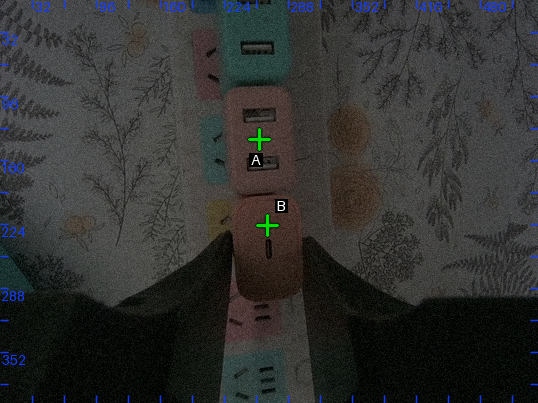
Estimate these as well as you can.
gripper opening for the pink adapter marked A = 2.6 centimetres
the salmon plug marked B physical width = 2.7 centimetres
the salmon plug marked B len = 4.2 centimetres
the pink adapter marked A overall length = 4.0 centimetres
